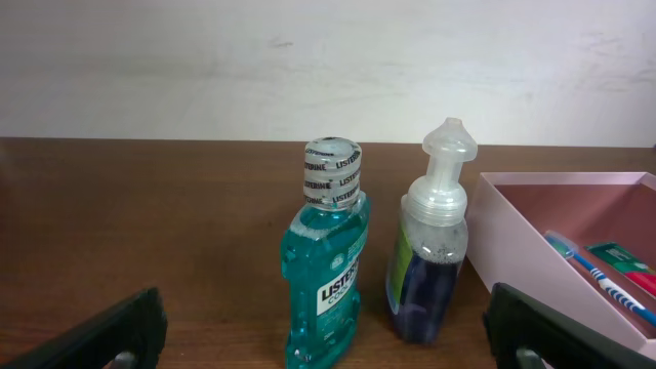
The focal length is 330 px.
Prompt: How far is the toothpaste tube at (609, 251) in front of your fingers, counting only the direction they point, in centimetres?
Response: 23.3 centimetres

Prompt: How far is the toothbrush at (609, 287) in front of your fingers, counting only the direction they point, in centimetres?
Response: 17.8 centimetres

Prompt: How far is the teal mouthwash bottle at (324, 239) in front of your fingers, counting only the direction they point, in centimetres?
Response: 7.9 centimetres

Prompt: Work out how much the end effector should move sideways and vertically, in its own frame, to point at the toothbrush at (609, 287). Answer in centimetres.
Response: Right: 27.8 centimetres; down: 16.3 centimetres

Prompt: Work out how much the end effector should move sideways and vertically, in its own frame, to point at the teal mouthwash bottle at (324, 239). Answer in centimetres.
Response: Left: 0.2 centimetres; down: 3.4 centimetres

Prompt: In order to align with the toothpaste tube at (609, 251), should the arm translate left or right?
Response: Right

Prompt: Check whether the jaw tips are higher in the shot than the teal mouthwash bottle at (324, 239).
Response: No

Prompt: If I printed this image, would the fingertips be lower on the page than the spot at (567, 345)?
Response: No

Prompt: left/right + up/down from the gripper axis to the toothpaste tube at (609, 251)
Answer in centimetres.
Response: Right: 31.9 centimetres; down: 16.0 centimetres

